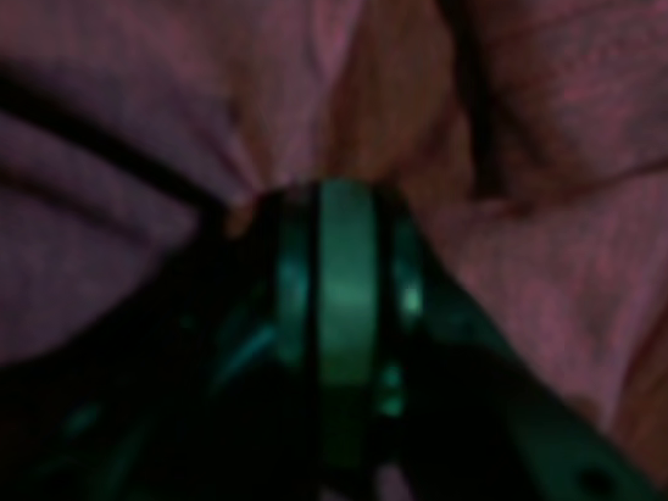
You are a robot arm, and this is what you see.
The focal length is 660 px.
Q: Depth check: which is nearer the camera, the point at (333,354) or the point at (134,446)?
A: The point at (134,446)
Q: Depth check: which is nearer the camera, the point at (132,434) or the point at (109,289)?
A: The point at (132,434)
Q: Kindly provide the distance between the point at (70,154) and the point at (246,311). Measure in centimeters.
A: About 3.2 cm
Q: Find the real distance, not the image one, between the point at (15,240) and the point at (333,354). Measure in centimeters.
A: About 4.6 cm
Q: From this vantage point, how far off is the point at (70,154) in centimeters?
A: About 9.1 cm
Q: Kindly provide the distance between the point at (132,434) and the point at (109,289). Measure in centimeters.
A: About 3.2 cm
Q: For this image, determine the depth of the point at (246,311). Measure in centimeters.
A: About 8.8 cm
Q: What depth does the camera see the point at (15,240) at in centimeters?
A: About 9.0 cm
